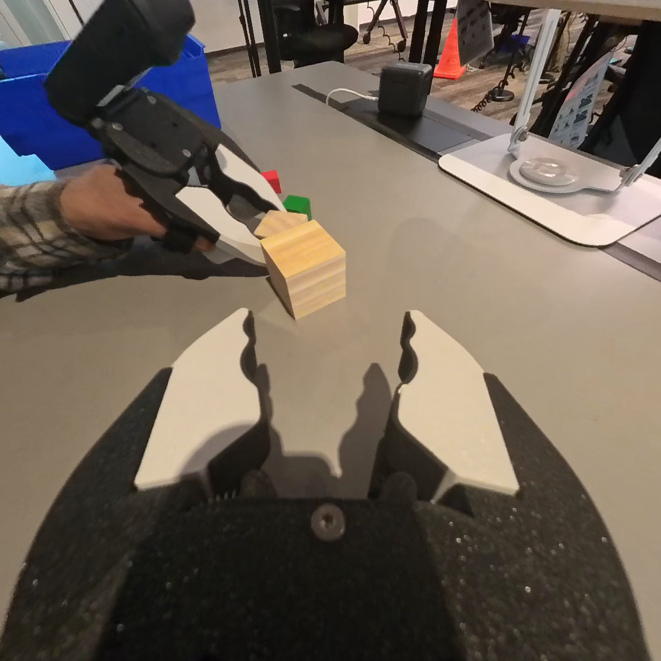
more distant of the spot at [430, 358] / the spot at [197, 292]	spot at [197, 292]
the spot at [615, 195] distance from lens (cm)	31.3
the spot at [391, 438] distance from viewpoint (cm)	7.5
